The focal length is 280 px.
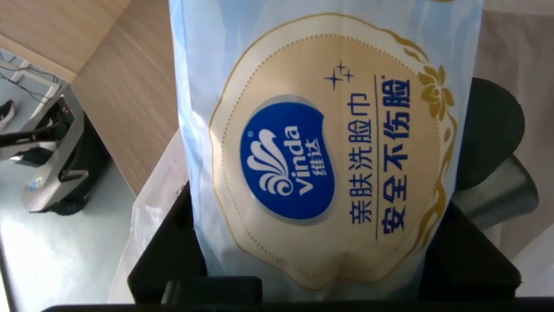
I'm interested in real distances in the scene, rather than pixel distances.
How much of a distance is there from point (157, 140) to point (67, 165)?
116.6 centimetres

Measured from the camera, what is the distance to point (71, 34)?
1.497ft

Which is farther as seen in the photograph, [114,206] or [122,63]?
[114,206]

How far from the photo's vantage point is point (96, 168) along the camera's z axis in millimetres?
1324

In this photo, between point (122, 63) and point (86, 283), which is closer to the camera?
point (122, 63)

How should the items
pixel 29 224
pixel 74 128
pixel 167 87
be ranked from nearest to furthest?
pixel 167 87, pixel 74 128, pixel 29 224

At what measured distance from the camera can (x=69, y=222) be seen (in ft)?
4.677

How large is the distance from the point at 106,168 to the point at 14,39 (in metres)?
1.080

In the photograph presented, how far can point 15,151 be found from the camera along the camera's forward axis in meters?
1.194

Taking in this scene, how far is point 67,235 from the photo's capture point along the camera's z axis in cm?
140.3

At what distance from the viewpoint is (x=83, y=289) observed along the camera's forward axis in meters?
1.251

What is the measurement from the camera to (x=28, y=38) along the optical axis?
16.79 inches

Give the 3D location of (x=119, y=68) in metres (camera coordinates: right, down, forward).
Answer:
(-0.243, -0.134, 0.437)

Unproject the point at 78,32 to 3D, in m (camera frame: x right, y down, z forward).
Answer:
(-0.324, -0.202, 0.461)

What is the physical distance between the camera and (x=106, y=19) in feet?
1.555

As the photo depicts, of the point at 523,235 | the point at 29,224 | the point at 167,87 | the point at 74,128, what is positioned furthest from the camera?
the point at 29,224

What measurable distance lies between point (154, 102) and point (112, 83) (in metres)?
0.118

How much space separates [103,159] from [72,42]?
101.4 cm

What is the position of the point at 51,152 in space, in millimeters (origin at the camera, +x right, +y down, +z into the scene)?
(-1023, -12, 1283)

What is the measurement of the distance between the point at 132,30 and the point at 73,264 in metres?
1.345

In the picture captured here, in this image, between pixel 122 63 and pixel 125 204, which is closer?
pixel 122 63

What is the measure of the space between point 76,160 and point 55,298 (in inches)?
26.17

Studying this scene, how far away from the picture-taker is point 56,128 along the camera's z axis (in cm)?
129.2
